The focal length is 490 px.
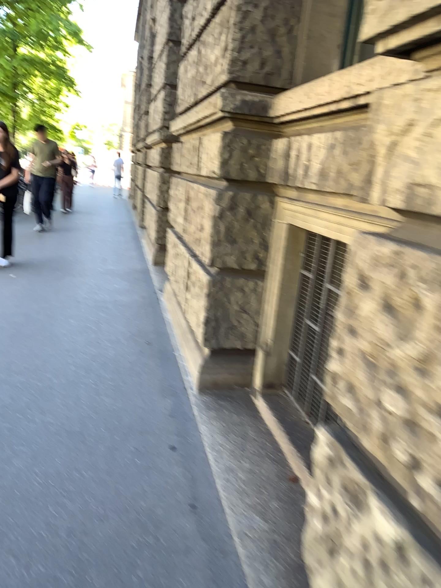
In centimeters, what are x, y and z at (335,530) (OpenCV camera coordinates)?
(27, 57, 117)

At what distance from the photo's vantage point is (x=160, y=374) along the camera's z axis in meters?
3.32

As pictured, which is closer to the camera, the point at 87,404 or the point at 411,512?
the point at 411,512

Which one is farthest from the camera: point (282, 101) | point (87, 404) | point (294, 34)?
point (87, 404)

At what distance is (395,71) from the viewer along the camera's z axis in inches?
57.3

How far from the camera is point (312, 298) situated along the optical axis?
8.68 ft

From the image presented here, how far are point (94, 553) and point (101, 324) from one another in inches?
102

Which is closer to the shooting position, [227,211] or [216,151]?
[227,211]

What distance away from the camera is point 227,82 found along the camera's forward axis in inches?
106

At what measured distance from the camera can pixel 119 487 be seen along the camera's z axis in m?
2.13

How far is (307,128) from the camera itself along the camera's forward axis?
2295 mm

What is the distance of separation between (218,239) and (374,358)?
1928 mm

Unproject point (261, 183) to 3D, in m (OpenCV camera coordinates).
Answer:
(0.23, -0.62, 2.80)

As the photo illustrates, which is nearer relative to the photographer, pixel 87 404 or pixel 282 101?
pixel 282 101

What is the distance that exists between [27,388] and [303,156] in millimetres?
2077

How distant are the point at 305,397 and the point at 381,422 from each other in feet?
5.51

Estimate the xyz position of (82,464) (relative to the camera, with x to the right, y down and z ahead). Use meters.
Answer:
(-0.64, 0.79, 2.27)

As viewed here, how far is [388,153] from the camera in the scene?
1.02 metres

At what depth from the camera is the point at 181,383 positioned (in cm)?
320

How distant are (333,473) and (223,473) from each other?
1.18 meters

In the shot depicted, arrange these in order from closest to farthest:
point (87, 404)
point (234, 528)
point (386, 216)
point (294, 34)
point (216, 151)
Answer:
point (386, 216)
point (234, 528)
point (294, 34)
point (87, 404)
point (216, 151)

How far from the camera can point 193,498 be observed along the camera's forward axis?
210 cm

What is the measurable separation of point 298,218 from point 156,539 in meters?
1.60
